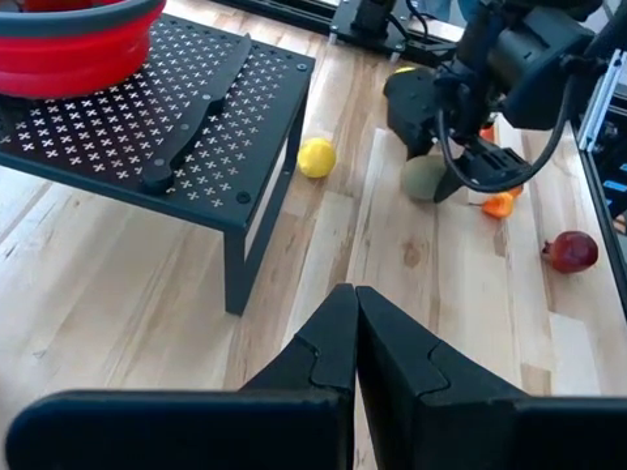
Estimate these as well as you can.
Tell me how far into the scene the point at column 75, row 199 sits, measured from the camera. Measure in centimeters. 41.8 centimeters
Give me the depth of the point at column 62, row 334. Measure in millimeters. 338 millimeters
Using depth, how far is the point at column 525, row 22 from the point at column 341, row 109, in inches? 11.5 inches
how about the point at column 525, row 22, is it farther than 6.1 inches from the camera yes
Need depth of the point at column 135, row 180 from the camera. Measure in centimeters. 27.4 centimeters
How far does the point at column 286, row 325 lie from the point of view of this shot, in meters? 0.382 meters
